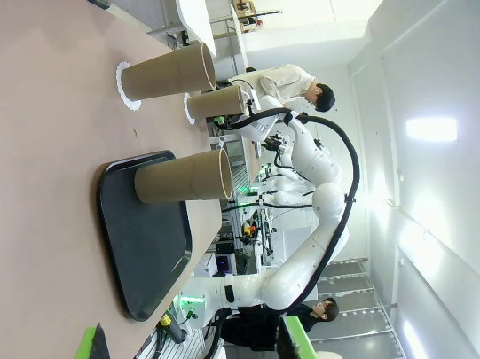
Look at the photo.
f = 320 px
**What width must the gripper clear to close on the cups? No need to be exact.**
71 mm

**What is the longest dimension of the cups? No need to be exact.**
172 mm

